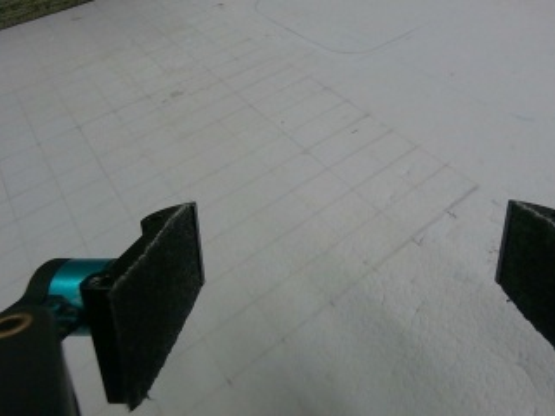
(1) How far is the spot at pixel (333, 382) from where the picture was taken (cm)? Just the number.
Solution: 13.2
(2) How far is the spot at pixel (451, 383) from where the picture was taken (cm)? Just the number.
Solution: 12.5
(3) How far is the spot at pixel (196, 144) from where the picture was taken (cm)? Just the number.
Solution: 22.6
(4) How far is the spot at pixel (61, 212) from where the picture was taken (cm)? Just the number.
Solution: 20.5
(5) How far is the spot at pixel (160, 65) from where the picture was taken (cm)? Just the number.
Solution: 29.2
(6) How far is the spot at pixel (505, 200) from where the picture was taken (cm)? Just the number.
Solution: 17.2
